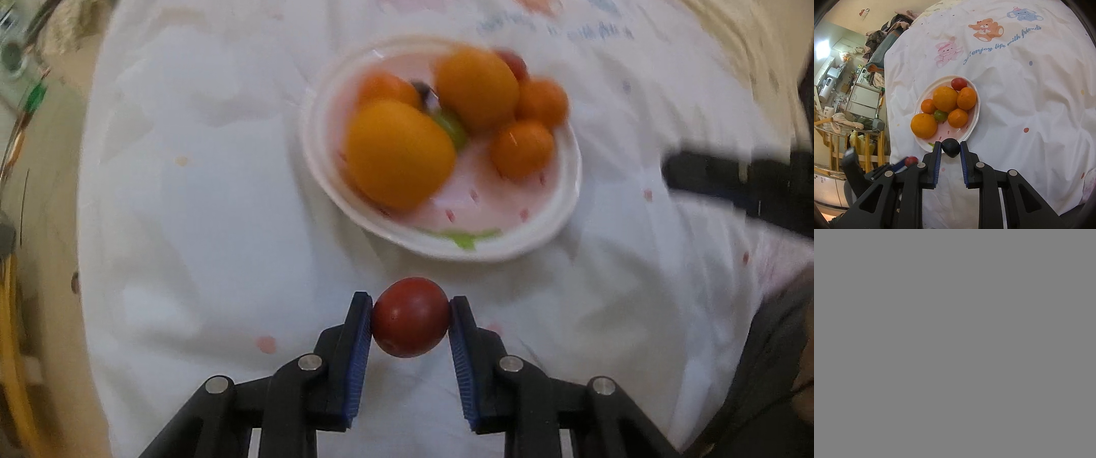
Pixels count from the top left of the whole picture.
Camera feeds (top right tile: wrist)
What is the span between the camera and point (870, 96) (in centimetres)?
210.3

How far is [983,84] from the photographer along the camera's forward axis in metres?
0.216

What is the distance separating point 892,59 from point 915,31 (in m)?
0.287

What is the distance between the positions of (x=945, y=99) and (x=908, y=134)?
174mm

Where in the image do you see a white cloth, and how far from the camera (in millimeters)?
(1025, 88), 164 millimeters

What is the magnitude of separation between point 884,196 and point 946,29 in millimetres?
547

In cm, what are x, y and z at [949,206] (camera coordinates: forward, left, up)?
(17.7, 0.2, -19.4)

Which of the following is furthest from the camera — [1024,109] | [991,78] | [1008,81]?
[991,78]

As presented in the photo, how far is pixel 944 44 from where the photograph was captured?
345 mm

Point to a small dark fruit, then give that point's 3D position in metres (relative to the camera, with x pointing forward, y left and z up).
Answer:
[950,148], at (0.118, -0.001, -0.034)

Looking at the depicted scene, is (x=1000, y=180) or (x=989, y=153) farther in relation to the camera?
(x=989, y=153)

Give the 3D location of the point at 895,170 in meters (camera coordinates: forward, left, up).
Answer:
(0.200, 0.122, -0.119)

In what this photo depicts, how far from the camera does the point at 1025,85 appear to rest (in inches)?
6.47

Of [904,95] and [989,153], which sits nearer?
[989,153]

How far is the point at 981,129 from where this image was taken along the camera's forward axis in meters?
0.198

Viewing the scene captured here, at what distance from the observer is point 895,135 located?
0.334m

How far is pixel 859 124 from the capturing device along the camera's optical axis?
3.407ft

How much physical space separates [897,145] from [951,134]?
19.5 cm

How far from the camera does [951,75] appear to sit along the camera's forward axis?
26.4 centimetres
